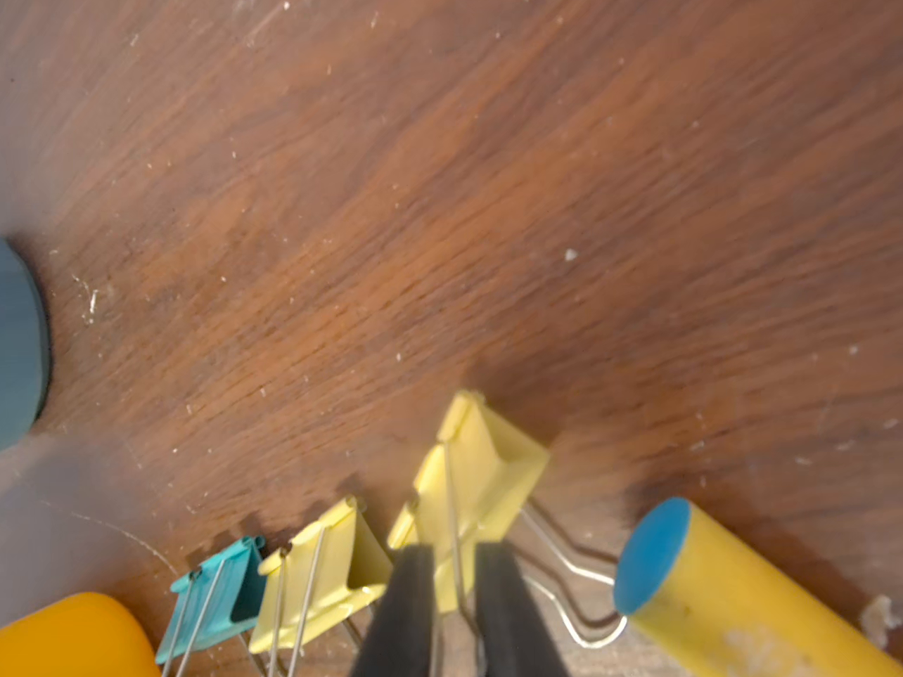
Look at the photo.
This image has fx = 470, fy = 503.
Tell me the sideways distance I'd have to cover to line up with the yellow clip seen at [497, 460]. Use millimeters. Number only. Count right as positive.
14

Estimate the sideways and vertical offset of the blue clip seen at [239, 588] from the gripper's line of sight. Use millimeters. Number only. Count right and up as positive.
(-65, -61)

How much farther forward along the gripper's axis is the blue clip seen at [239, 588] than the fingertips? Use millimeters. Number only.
38

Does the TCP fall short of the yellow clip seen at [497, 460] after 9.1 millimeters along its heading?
Yes.

